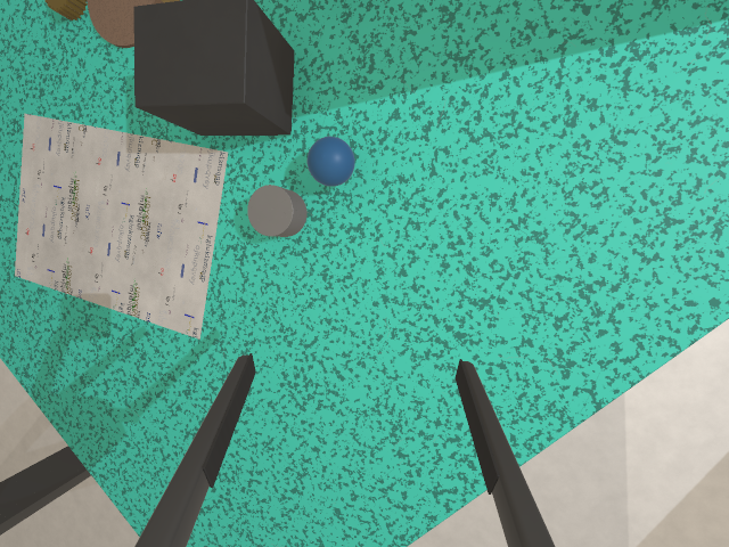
> I need to know: is pixel (238, 141) over 25 inches from the camera? (Y/N)
N.
> So how far away from us is pixel (257, 408) in this picture? (Unit: inches) Tell me briefly.
Maybe 14 inches.
> Which has more distance from the camera: the box at pixel (213, 67) or pixel (572, 440)? Tell me briefly.
Pixel (572, 440) is the farther one.
> what depth is the ball at pixel (330, 161) at
(Unit: inches) Tell me briefly.
Its depth is about 11 inches.
> What distance separates the cylinder at pixel (277, 211) from the camera? (Unit: inches) Tell me briefly.
Looks like 12 inches.
> Pixel (469, 482) or pixel (597, 459), which one's closer? Tell me briefly.
That would be pixel (469, 482).
